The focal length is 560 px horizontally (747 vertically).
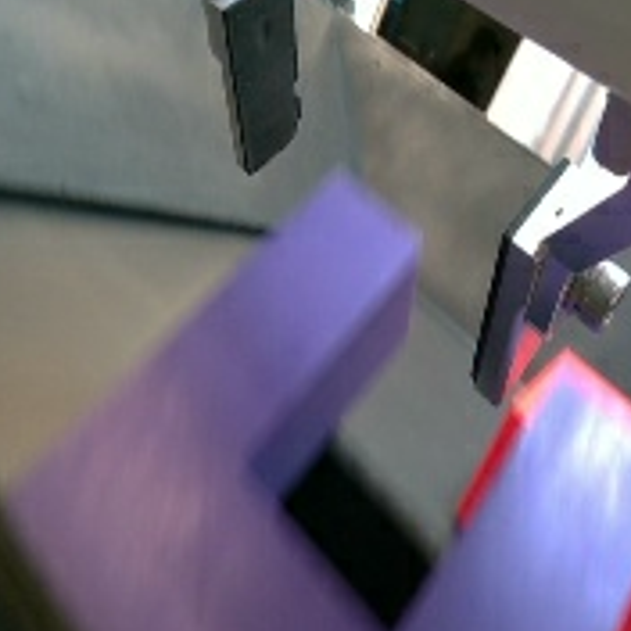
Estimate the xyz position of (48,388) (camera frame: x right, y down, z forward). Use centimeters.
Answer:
(-9.0, 1.9, 19.0)

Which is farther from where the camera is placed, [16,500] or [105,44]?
[105,44]

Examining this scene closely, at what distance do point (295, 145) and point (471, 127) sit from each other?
19.1cm

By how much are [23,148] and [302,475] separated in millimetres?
204

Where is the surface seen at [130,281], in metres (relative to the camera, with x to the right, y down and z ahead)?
(-0.089, -0.012, 0.276)

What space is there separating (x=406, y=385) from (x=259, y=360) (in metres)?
0.254

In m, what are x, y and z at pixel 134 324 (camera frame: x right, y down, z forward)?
(-0.079, 0.003, 0.248)

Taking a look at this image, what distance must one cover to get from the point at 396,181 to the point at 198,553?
0.523 meters

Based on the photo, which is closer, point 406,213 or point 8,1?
point 8,1

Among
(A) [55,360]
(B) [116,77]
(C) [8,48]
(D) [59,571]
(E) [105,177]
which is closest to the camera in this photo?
(D) [59,571]

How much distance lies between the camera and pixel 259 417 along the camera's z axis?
0.117 metres

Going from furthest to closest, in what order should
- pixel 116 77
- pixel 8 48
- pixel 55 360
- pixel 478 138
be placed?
pixel 478 138, pixel 116 77, pixel 8 48, pixel 55 360

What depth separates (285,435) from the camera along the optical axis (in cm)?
12.4

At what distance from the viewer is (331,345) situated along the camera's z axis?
12.6 centimetres

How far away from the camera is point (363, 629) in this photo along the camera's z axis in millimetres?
97

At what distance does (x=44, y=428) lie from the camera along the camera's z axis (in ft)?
0.577

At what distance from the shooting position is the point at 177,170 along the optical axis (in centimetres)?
36.5

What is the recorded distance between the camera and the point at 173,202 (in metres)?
0.357

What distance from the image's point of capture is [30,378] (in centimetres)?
18.9

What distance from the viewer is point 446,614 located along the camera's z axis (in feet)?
0.321

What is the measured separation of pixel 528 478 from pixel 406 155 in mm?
510

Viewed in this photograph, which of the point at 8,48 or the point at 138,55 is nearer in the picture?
the point at 8,48

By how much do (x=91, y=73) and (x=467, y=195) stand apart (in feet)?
1.208
